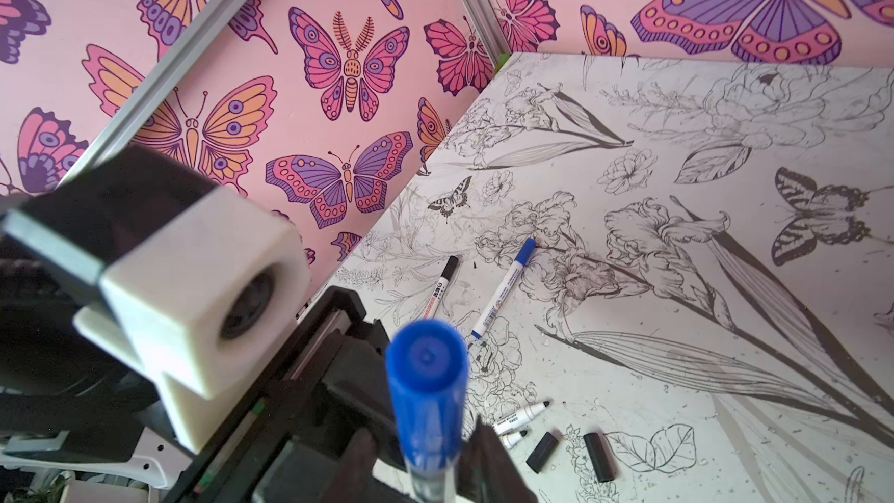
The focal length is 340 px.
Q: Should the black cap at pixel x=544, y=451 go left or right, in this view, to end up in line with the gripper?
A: Left
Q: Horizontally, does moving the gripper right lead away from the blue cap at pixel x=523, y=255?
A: No
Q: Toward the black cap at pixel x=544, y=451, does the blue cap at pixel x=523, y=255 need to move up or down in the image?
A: Down
